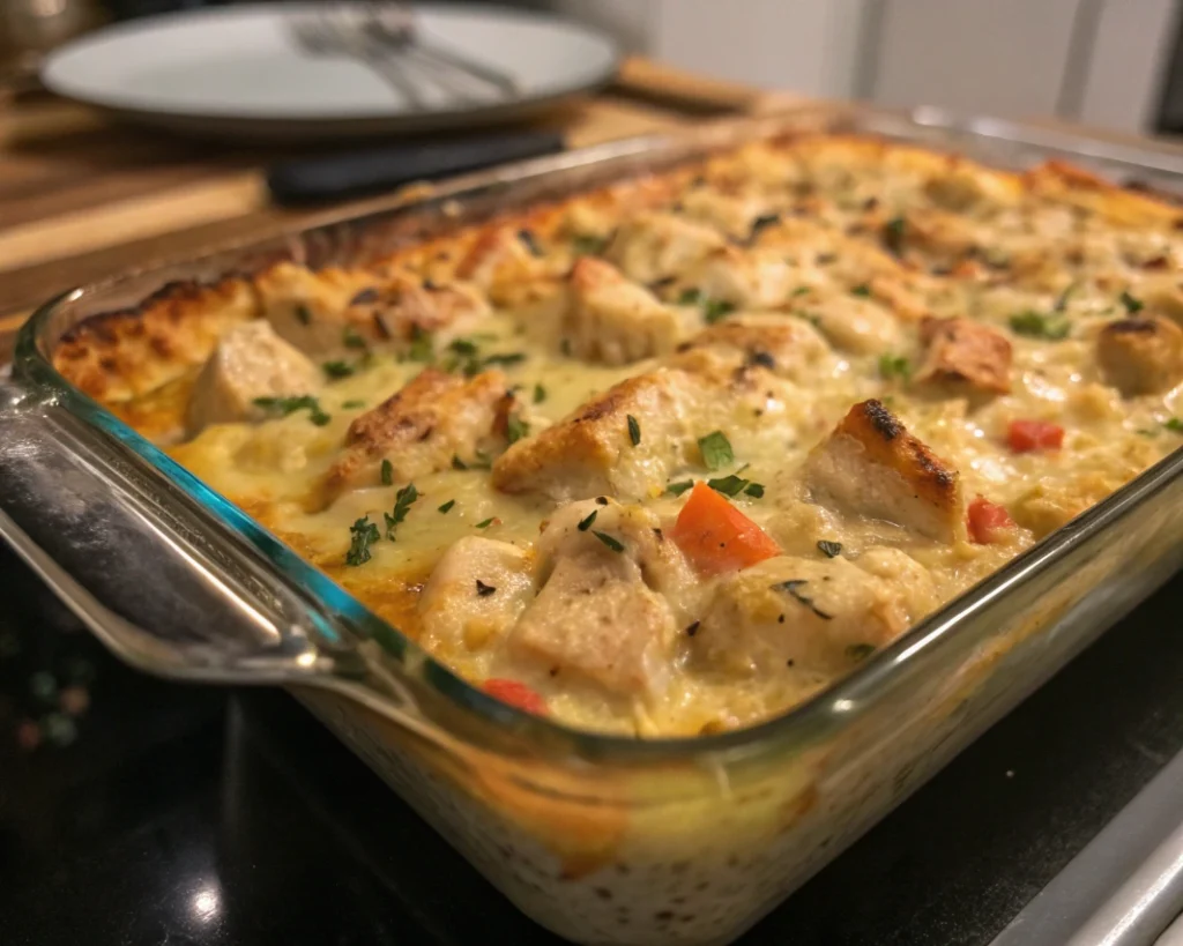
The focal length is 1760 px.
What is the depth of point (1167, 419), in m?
0.47
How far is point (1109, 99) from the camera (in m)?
1.09
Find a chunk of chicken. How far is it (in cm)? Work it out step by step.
Location: (811, 613)
Opposite edges: (691, 642), (932, 586)
Apparent size = sqrt((932 - 691)**2 + (642 - 586)**2) = 247 px
Real size ~ 5.2 cm
Distance = focal length * real size / apparent size = 1760 * 5.2 / 247 = 37.1 cm
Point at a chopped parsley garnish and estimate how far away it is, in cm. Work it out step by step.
Location: (294, 407)
Opposite edges: (254, 400), (332, 418)
Apparent size = sqrt((332 - 254)**2 + (418 - 400)**2) = 80 px
Real size ~ 2.1 cm
Distance = focal length * real size / apparent size = 1760 * 2.1 / 80 = 46.2 cm
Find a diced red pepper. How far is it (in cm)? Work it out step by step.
Location: (720, 534)
Opposite edges: (681, 512), (771, 557)
Apparent size = sqrt((771 - 681)**2 + (557 - 512)**2) = 101 px
Real size ~ 2.3 cm
Distance = focal length * real size / apparent size = 1760 * 2.3 / 101 = 40.1 cm
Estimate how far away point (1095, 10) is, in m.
1.08
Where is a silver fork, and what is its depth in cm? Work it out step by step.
Location: (351, 47)
Opposite edges: (292, 15), (425, 102)
Apparent size = sqrt((425 - 292)**2 + (102 - 15)**2) = 159 px
Real size ~ 7.4 cm
Distance = focal length * real size / apparent size = 1760 * 7.4 / 159 = 81.9 cm
